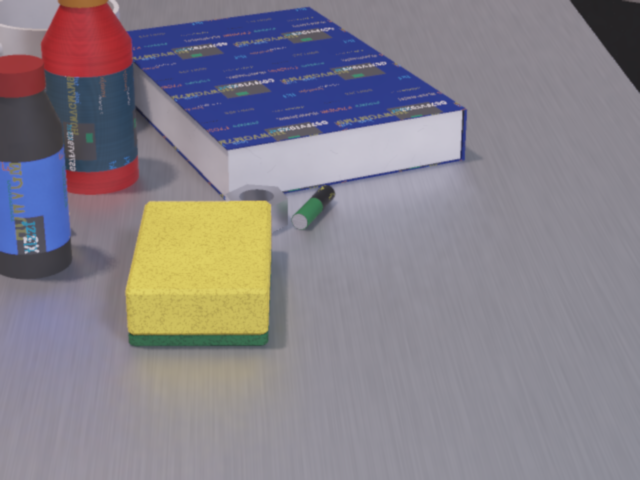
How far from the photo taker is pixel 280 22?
1.085m

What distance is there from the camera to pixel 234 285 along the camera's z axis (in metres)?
0.719

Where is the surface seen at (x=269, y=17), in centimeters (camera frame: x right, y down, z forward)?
(-3.8, -16.6, 109.6)

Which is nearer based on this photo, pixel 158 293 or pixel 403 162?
pixel 158 293

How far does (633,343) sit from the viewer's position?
73.2cm

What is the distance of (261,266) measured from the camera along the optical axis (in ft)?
2.419

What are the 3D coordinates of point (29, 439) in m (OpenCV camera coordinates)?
(-0.129, 0.089, 0.654)

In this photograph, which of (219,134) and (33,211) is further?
(219,134)

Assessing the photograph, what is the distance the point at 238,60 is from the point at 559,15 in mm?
338

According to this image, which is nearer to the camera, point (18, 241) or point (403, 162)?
point (18, 241)

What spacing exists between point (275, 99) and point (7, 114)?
0.748ft

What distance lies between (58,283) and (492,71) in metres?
0.435

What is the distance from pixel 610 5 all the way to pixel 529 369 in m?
3.773

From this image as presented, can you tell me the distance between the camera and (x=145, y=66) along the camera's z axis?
99.6 centimetres

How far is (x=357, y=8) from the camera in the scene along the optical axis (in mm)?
1237

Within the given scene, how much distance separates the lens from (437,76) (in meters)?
1.085

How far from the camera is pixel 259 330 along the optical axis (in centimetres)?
72.4
